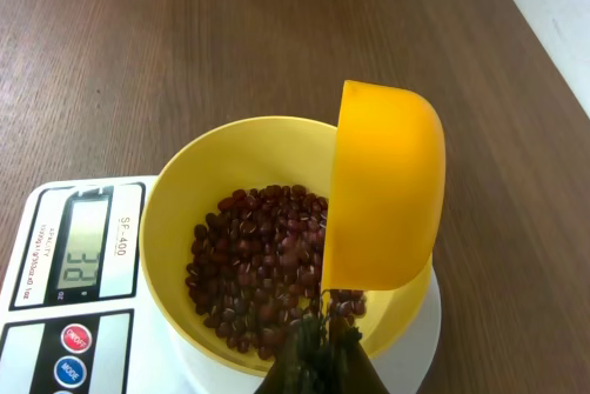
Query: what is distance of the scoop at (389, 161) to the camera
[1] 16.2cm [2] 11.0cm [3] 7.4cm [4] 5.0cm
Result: [2]
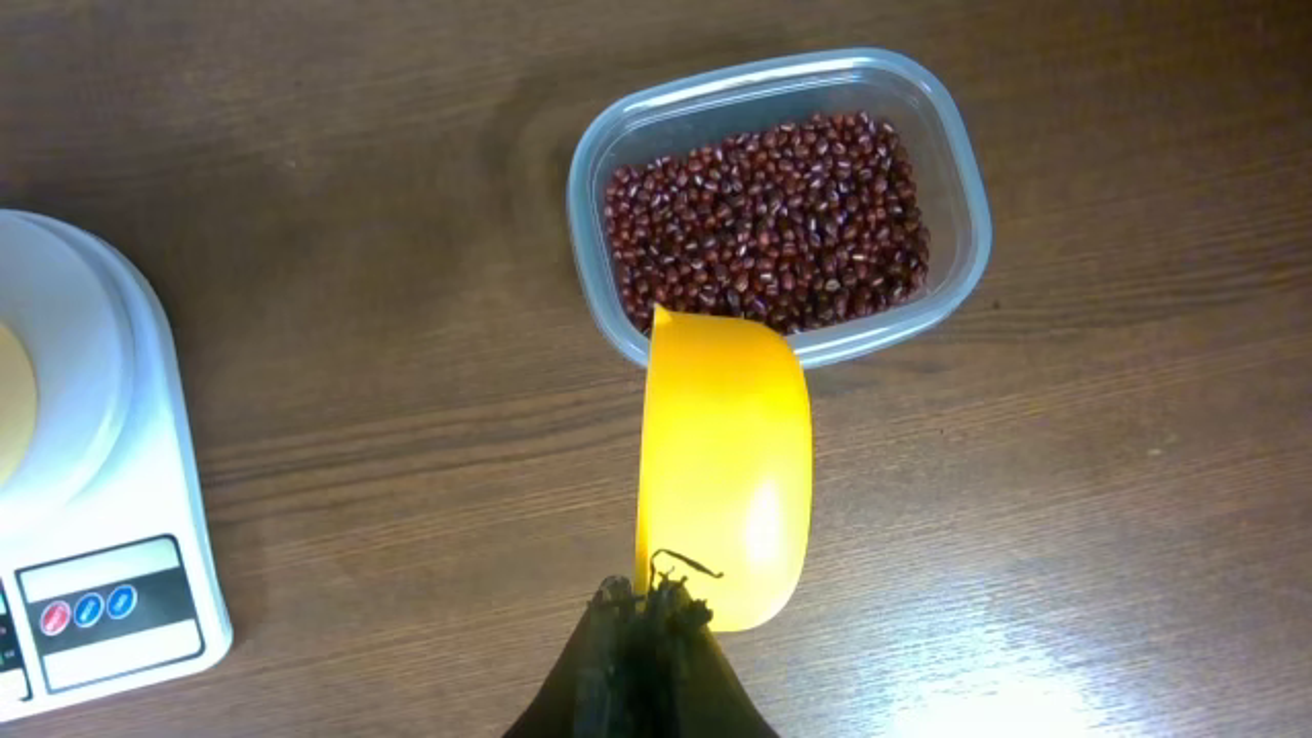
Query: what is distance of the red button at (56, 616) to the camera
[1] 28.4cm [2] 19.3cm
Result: [1]
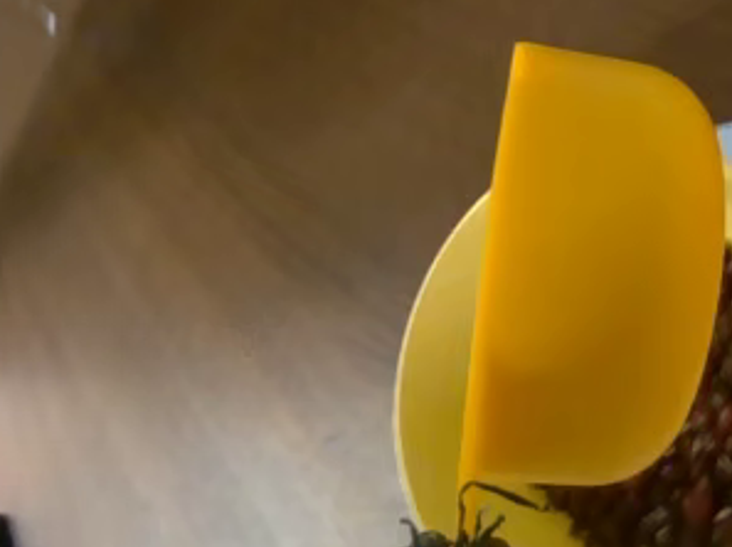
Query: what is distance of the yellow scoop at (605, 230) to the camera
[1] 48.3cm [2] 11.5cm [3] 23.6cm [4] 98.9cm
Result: [2]
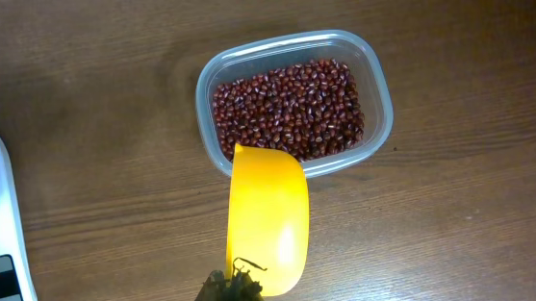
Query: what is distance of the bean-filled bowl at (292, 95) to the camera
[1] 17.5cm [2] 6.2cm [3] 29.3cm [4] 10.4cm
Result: [3]
